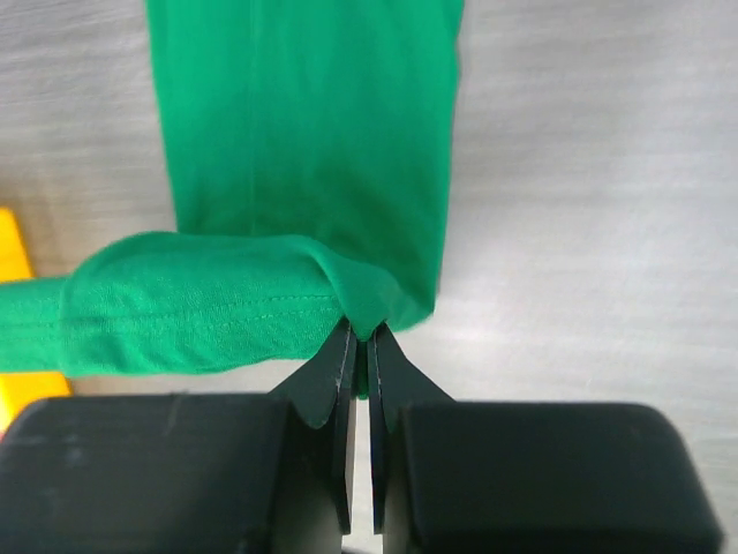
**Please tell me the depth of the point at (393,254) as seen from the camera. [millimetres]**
264 millimetres.

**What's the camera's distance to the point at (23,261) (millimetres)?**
362 millimetres.

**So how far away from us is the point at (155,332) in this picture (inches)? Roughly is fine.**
6 inches.

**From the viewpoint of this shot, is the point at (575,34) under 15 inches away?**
Yes.

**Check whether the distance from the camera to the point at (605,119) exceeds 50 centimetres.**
No.

